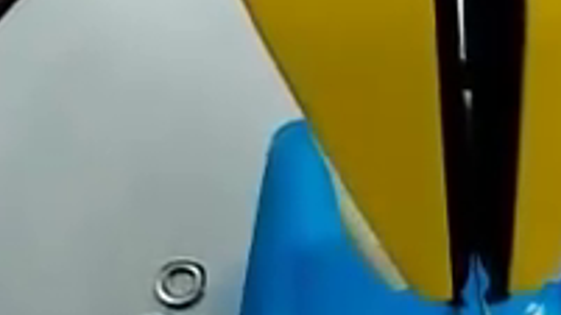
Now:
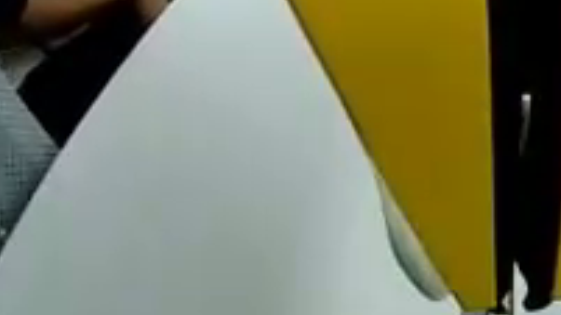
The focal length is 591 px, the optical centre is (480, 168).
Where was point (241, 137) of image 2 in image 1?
[69, 70]
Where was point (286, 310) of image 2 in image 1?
[63, 193]
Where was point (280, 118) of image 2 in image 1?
[101, 55]
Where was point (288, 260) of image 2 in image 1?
[75, 158]
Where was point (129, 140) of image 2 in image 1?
out of view
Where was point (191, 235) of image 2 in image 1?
[16, 143]
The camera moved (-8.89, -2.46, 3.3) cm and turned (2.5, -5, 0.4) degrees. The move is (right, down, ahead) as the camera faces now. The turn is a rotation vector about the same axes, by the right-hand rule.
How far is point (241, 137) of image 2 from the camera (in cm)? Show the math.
Same point in image 1: (69, 70)
Lens distortion: too large to triangulate
Estimated depth ≈ 23.6 cm
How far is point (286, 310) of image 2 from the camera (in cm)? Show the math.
Same point in image 1: (63, 193)
Lens distortion: too large to triangulate
Estimated depth ≈ 17.5 cm
